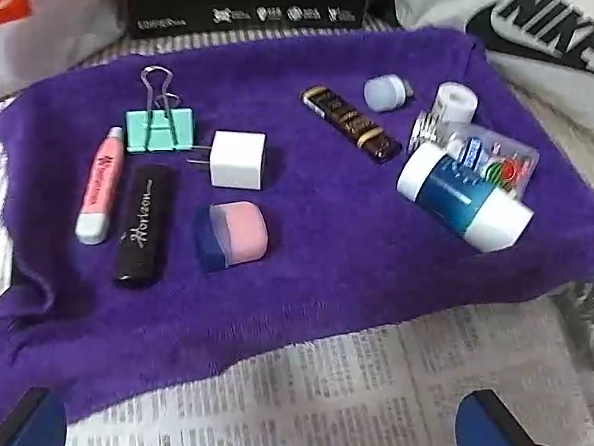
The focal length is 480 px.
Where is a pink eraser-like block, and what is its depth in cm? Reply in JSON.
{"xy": [244, 223], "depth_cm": 24.5}
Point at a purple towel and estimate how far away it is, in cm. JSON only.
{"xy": [354, 259], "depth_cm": 25.6}
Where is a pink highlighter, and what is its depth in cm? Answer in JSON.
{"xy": [104, 174], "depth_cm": 27.2}
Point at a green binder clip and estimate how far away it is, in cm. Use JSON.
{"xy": [166, 127], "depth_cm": 29.0}
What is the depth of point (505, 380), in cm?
22.2
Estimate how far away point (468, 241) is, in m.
0.25
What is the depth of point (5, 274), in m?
0.25
